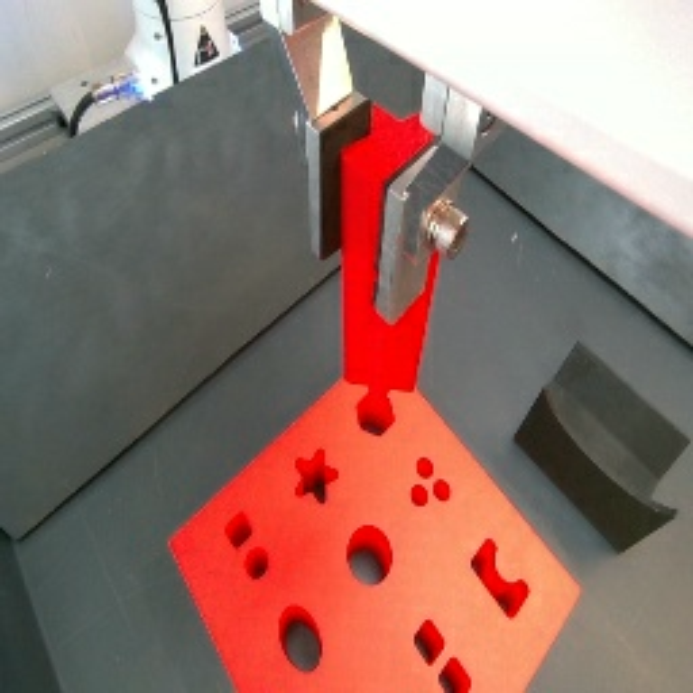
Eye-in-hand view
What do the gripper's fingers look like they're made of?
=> They look like they're made of metal.
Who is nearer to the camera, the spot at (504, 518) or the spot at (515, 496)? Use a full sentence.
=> When the spot at (504, 518) and the spot at (515, 496) are compared by distance to the camera, the closer is the spot at (504, 518).
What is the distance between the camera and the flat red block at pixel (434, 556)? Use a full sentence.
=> From where the picture was taken, the flat red block at pixel (434, 556) is about 0.334 m away.
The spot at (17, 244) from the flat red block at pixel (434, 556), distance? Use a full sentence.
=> As the crow flies, the spot at (17, 244) to the flat red block at pixel (434, 556) is 0.398 m.
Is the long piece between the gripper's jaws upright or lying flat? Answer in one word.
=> Upright
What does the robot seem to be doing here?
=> It seems to be fitting a long red piece into a matching hole in a red board.
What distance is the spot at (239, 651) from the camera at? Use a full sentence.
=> The distance between the lens and the spot at (239, 651) is 0.301 m.
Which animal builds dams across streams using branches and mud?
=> The beaver
